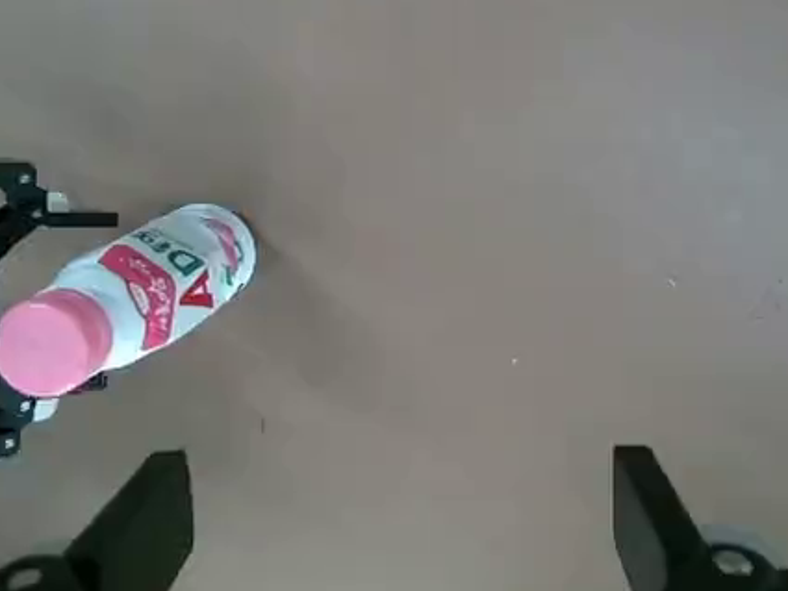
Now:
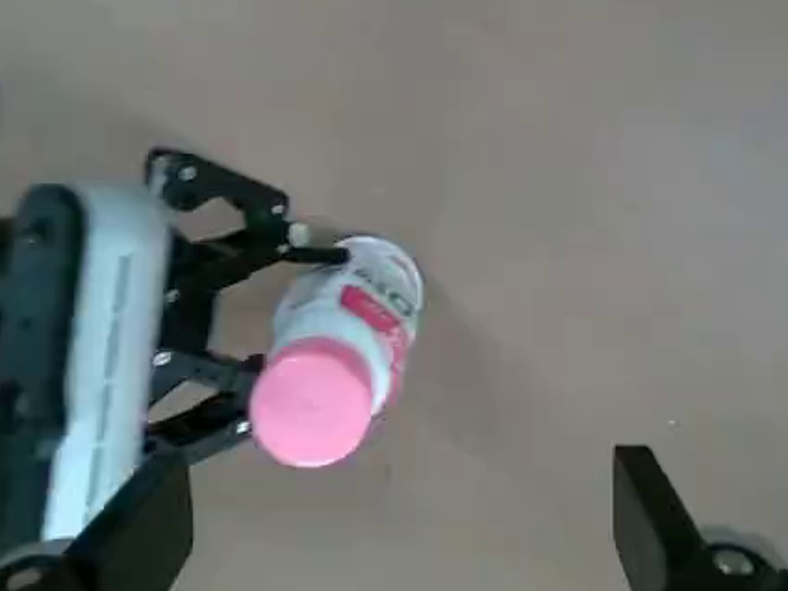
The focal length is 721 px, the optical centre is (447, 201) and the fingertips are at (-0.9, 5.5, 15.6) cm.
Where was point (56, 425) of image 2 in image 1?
out of view
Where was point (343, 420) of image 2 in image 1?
[67, 356]
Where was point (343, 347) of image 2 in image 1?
[79, 296]
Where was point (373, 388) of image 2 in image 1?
[108, 329]
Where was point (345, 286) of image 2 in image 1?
[114, 246]
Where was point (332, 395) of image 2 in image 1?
[53, 334]
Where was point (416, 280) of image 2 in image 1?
[242, 239]
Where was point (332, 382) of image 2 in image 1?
[53, 324]
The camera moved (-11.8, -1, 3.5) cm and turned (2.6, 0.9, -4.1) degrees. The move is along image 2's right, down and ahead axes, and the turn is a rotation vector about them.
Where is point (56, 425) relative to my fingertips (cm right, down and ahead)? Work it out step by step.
In image 1: out of view, so can't triangulate
Depth by eye ~ 21.2 cm
Right of the camera ~ -11.6 cm
Down from the camera ~ 6.7 cm
From the fingertips = (right, down, depth) - fingertips = (-11.6, 6.7, 21.2) - (-0.9, 5.5, 15.6) = (-10.7, 1.2, 5.6) cm
Between the fingers? no
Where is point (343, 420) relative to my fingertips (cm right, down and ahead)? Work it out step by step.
In image 1: (67, 356)
Lens distortion: small
Without the rotation = (67, 356) rotated by (-2.6, -0.9, 4.1) degrees = (37, 363)
Parallax in x = 37 - 343 = -306 px
Pixels from centre = 37 - 447 = -410 px
Depth = (focal length * move right - pixels from centre * move ahead) / parallax = (721 * (-11.8) - (-410) * 3.5) / (-306) = (-8507.8 - (-1435)) / (-306) = -7072.8 / (-306) = 23.1 cm
Right of the camera = (x - centre x) * depth / focal length = (343 - 447) * 23.1 / 721 = -3.3 cm
Down from the camera = (y - centre y) * depth / focal length = (420 - 201) * 23.1 / 721 = 7.0 cm
From the fingertips = (right, down, depth) - fingertips = (-3.3, 7.0, 23.1) - (-0.9, 5.5, 15.6) = (-2.4, 1.5, 7.5) cm
Between the fingers? no
